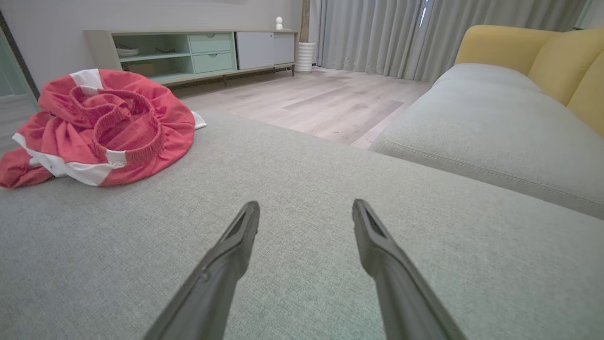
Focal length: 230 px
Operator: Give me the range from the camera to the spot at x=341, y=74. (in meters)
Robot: 3.21 m
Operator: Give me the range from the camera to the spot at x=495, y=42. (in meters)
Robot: 1.92 m
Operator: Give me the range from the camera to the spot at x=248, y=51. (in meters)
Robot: 2.22 m
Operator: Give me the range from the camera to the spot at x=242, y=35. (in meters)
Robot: 2.10 m
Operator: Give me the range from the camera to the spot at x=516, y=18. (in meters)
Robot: 2.33 m
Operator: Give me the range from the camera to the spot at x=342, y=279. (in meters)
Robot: 0.17 m
